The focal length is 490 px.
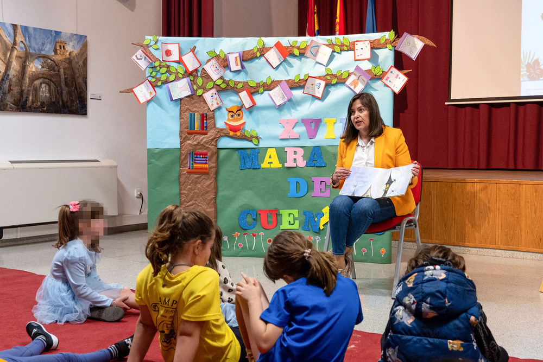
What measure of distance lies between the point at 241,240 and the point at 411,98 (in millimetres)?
2288

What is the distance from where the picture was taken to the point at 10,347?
175 centimetres

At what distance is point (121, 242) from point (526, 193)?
3.13m

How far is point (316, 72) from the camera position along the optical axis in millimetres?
3238

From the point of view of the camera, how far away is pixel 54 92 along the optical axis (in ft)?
14.0

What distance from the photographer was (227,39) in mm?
3357

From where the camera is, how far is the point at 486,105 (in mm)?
4219

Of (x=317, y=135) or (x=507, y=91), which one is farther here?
(x=507, y=91)

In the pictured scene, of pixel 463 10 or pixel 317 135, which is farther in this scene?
pixel 463 10

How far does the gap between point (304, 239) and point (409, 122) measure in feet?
12.3

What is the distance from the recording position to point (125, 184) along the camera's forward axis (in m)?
4.80

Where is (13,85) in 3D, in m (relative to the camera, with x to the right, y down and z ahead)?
(-2.09, -0.77, 4.01)

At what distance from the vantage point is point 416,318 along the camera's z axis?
1200 mm

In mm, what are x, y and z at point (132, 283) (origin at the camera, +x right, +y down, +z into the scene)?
(-755, 559, 2693)

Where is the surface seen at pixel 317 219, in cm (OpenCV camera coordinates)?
(30, 26, 327)

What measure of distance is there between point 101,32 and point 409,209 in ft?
11.2

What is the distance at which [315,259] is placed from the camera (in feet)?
3.71

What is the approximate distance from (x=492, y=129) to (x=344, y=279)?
352 centimetres

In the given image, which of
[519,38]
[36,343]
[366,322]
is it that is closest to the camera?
[36,343]

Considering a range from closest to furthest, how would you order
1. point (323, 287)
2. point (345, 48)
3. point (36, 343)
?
1. point (323, 287)
2. point (36, 343)
3. point (345, 48)

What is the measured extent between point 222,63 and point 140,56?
0.58 metres

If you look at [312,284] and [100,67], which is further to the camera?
[100,67]

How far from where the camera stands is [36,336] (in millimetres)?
1709
